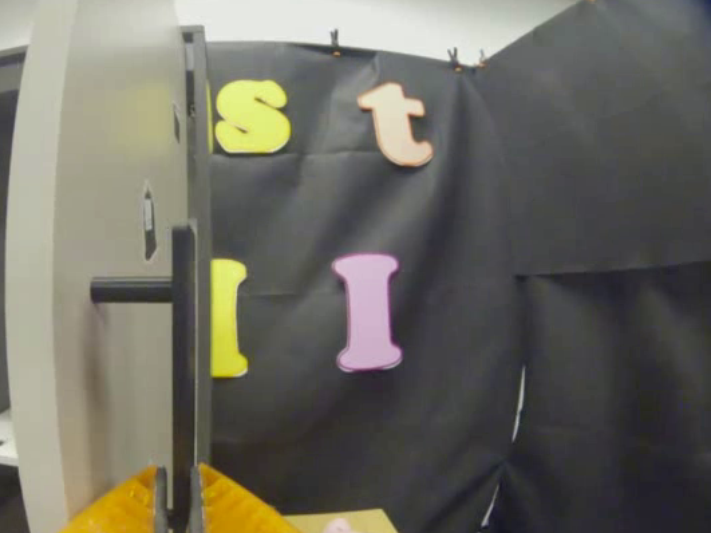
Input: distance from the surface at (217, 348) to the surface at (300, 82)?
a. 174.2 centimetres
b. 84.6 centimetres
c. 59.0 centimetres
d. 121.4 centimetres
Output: b. 84.6 centimetres
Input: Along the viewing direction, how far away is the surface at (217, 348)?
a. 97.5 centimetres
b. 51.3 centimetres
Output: a. 97.5 centimetres
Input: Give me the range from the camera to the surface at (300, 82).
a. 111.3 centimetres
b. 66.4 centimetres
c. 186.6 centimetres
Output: a. 111.3 centimetres
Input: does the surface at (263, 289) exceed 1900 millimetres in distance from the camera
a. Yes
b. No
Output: b. No
